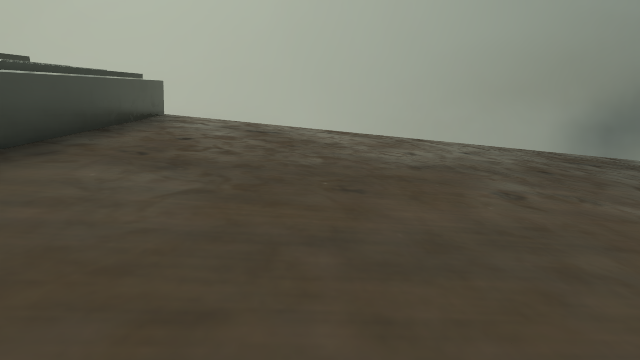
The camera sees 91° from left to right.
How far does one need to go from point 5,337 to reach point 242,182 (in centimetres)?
16.7

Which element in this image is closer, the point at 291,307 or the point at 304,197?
the point at 291,307

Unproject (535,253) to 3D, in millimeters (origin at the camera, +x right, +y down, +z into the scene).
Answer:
(122, 41, 179)

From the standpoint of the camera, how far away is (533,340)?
110 millimetres

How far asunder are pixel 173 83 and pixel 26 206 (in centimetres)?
69.8

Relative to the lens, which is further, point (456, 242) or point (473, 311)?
point (456, 242)

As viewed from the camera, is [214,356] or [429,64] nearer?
[214,356]

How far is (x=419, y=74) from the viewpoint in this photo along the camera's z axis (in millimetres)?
831

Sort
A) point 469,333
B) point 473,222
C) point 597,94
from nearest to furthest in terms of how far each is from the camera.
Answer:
point 469,333 → point 473,222 → point 597,94

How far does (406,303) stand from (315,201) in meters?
0.11

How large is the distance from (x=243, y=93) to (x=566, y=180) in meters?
0.68

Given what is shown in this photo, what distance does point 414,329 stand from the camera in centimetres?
10.9

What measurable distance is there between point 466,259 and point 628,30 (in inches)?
43.63

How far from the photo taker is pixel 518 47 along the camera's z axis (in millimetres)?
835

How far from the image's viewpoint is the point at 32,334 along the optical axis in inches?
3.53

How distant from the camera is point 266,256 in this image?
0.473ft

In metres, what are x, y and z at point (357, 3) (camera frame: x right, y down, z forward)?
(0.091, -0.429, 0.771)

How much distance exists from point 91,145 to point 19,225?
19.0cm

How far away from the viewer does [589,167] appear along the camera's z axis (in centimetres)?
53.6

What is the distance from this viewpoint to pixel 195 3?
74.0cm

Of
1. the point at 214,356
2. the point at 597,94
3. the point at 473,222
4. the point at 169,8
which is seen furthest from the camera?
the point at 597,94

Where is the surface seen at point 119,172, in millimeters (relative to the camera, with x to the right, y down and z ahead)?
(-150, -6, 238)

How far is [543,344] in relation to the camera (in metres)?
0.11
